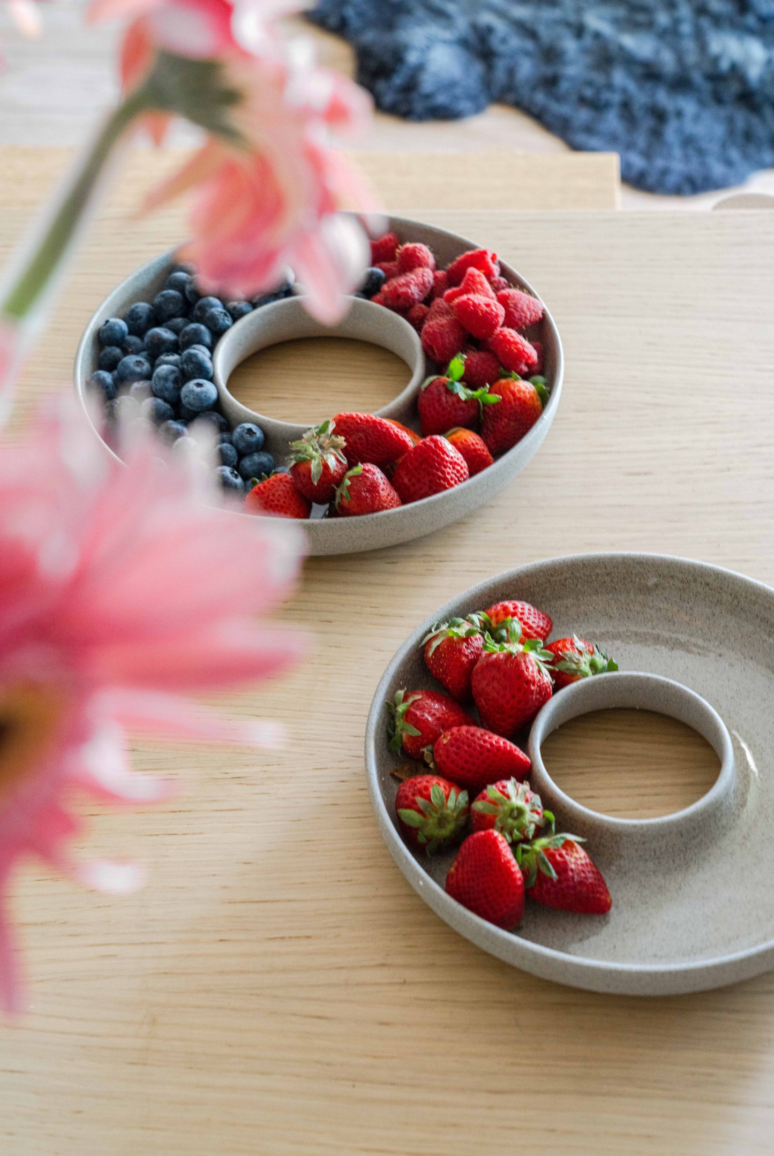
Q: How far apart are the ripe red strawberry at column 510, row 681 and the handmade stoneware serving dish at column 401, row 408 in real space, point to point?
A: Approximately 8.2in.
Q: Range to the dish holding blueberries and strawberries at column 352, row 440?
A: Roughly 31.9in.
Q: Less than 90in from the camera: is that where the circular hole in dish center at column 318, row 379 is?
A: Yes
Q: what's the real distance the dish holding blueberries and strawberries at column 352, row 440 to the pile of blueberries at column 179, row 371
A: Looks like 5.0in.
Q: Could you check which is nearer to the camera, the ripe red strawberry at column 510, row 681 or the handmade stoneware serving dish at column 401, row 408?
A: The nearer one is the ripe red strawberry.
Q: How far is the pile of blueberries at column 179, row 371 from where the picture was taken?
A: I'd estimate 34.7in.
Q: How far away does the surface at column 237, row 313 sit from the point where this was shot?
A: Its depth is about 36.5in.
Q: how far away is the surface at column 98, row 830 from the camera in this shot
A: It's 27.9in away.
